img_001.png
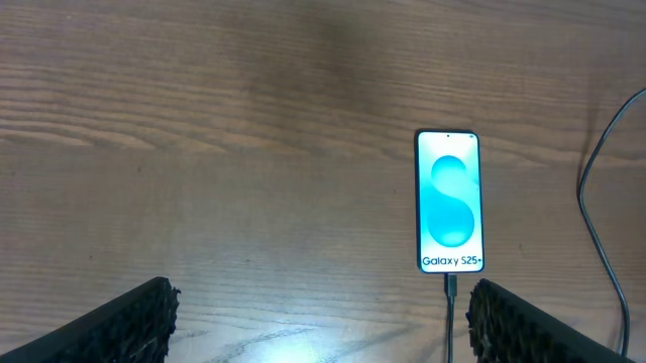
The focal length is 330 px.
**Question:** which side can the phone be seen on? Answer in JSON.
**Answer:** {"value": "right"}

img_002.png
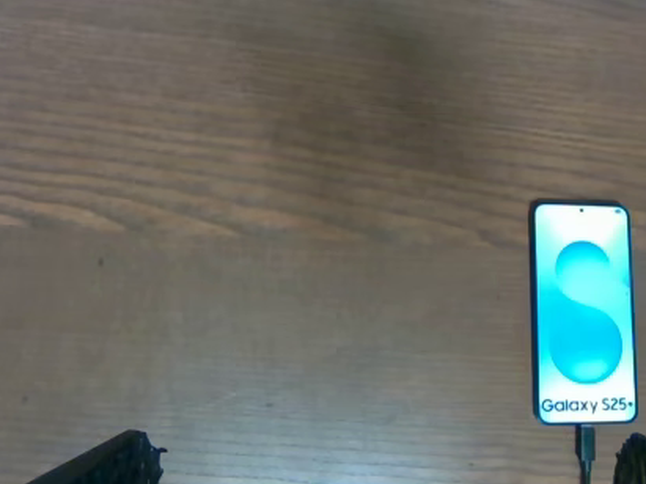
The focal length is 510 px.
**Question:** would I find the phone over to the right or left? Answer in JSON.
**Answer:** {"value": "right"}

